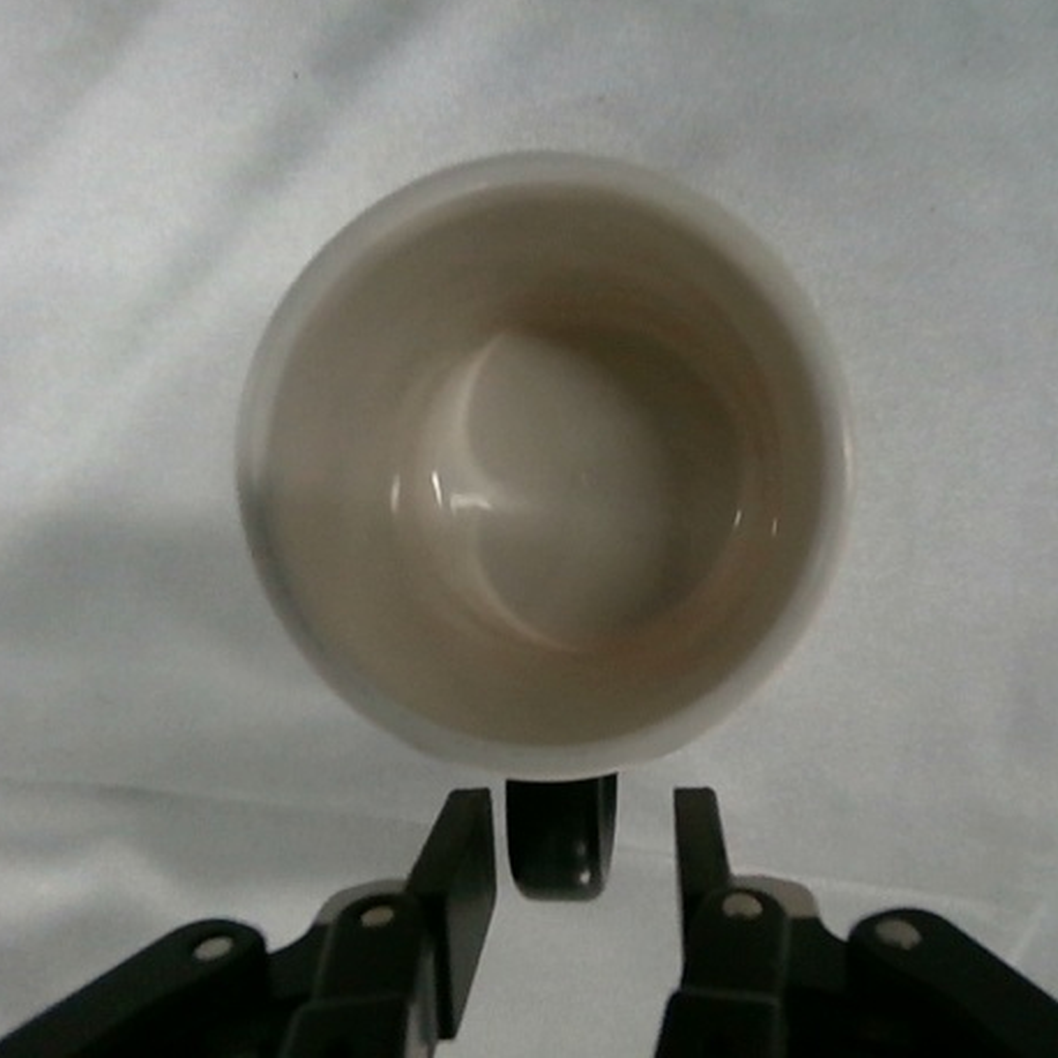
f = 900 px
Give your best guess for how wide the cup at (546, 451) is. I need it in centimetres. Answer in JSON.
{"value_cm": 10.7}
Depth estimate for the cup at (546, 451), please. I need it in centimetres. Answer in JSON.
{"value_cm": 22.0}
